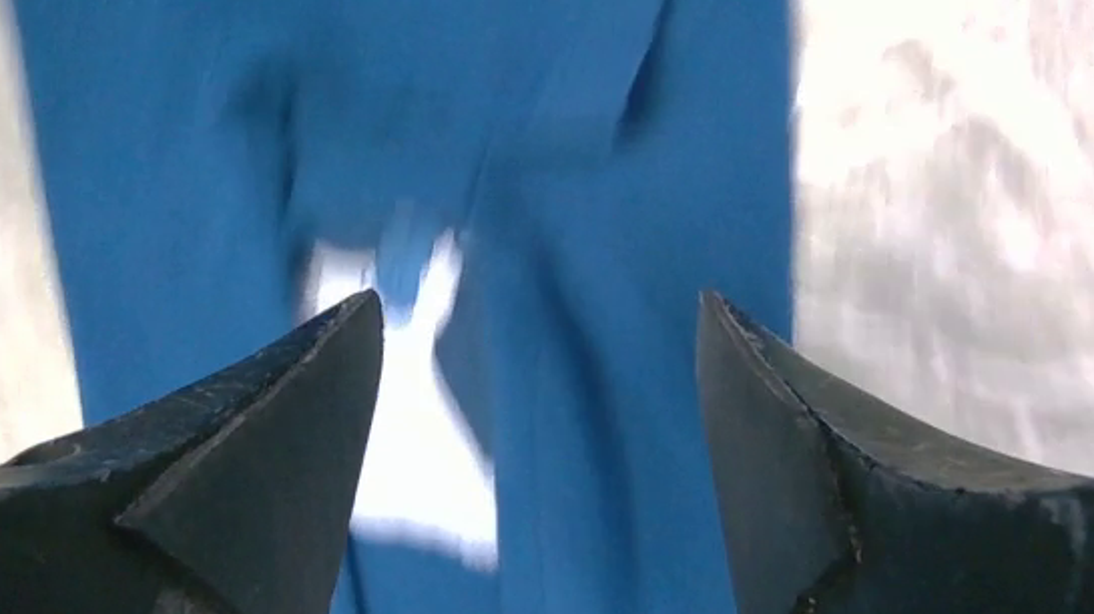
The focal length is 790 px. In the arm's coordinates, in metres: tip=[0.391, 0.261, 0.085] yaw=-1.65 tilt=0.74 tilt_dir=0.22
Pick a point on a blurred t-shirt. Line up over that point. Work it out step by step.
Blurred t-shirt: at (508, 39)
Where the gripper would land: (611, 240)
Gap right in the image ≈ -0.026 m
Gap up in the image ≈ 0.053 m
Image right, in the arm's axes = (cos(yaw), sin(yaw)) = (cos(-1.65), sin(-1.65)) = (-0.079, -0.997)
Image up, in the arm's axes = (-sin(yaw), cos(yaw)) = (0.997, -0.079)
Move = gap right × image right + gap up × image up = -0.026 × (-0.079, -0.997) + 0.053 × (0.997, -0.079) = (0.055, 0.022) m
Target = tip + move = (0.391, 0.261) + (0.055, 0.022) = (0.446, 0.283) m
Distance to move = √(0.055² + 0.022²) = 0.059 m
Lined up before moving (within 0.02 m)? 0.059 ≥ 0.02, so no
